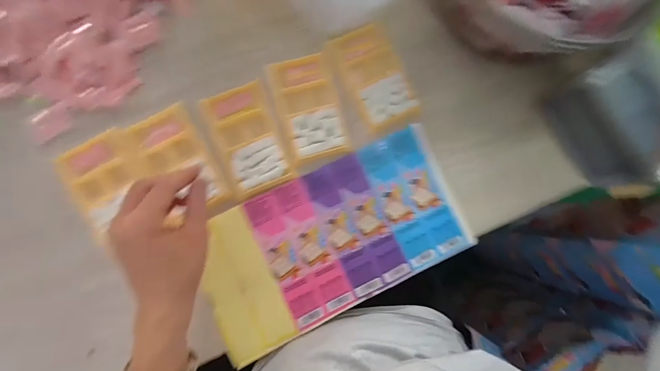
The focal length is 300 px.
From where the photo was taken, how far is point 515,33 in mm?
340

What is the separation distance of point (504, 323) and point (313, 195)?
2.189ft

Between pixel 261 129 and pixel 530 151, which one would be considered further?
pixel 530 151

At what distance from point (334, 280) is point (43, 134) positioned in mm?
380

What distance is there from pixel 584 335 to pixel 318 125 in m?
0.643

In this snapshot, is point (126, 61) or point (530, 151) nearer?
point (126, 61)

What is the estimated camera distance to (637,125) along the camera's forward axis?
37.4 cm

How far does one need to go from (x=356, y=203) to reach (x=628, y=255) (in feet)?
1.531

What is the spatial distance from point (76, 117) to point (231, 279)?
26.6 centimetres

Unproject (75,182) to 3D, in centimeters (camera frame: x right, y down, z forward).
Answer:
(-30.1, -0.3, 34.9)

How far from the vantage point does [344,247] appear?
1.224 feet

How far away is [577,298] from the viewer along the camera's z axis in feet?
2.280

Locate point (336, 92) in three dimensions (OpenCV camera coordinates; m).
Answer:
(0.009, -0.120, 0.382)

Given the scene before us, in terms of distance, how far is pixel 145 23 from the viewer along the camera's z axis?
0.382 metres

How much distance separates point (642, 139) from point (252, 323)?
537 millimetres

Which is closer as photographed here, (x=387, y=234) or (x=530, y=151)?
(x=387, y=234)

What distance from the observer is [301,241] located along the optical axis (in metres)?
0.372

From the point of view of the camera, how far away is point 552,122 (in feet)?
1.326

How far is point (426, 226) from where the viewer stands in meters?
0.383

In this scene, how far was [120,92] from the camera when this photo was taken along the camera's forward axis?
0.371 m

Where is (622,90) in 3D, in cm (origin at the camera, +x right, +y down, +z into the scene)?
(37.8, -12.3, 38.3)
